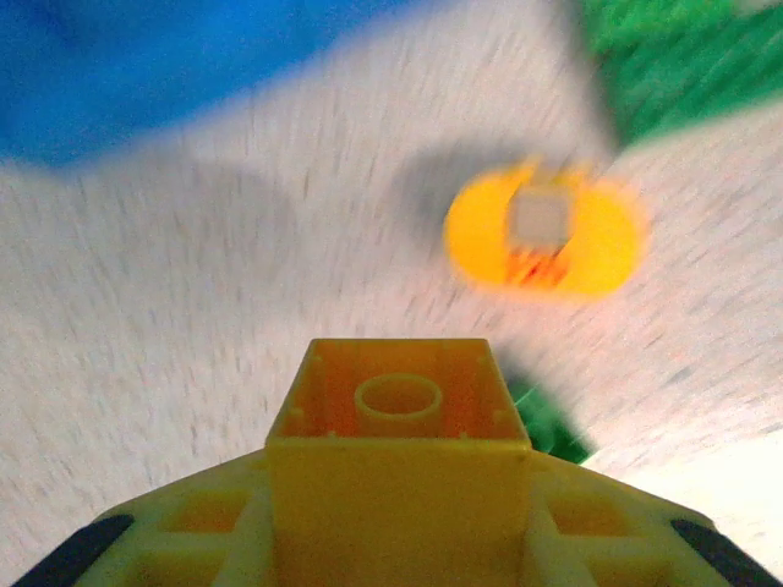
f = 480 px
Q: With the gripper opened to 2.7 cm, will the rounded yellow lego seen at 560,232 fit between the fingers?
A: no
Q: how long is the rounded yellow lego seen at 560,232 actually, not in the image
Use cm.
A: 6.2
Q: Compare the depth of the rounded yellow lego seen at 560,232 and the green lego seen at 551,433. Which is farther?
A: green lego
